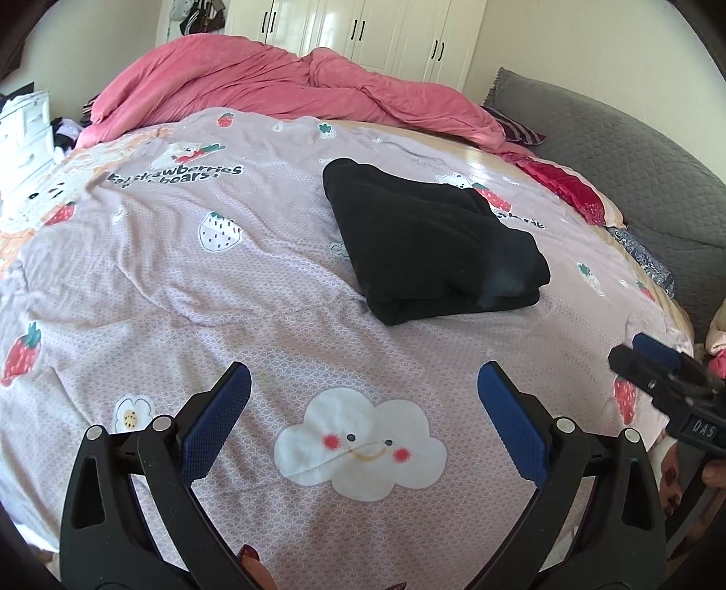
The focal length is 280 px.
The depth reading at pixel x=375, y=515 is 4.6 inches.
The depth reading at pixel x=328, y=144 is 21.7 inches.
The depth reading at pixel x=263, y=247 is 10.6 inches.
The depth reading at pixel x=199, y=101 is 26.5 inches.
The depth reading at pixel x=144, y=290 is 7.5 inches.
